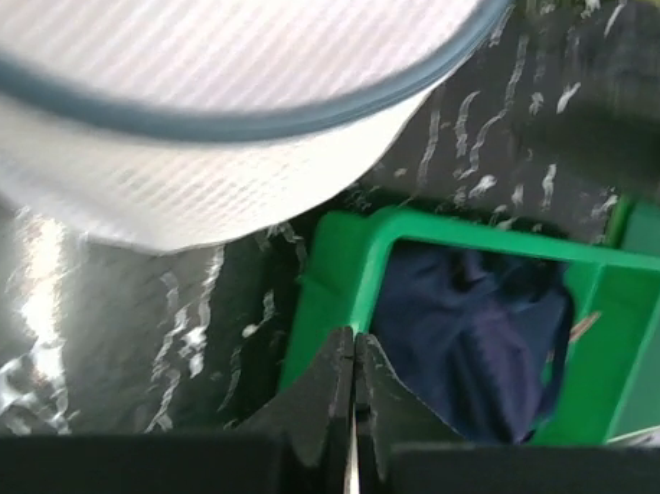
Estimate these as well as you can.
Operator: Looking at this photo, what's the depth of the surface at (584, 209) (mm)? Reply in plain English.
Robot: The surface at (584, 209) is at a depth of 476 mm.
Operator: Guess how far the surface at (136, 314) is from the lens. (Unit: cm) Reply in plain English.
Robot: From where the picture was taken, the surface at (136, 314) is about 26.2 cm away.
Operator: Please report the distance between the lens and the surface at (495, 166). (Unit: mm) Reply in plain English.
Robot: The distance between the lens and the surface at (495, 166) is 385 mm.
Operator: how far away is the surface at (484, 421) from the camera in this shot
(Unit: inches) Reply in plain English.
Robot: From the lens, the surface at (484, 421) is about 13.3 in away.
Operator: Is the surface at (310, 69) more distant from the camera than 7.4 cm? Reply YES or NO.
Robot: YES
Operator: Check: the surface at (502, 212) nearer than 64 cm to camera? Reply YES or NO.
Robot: YES
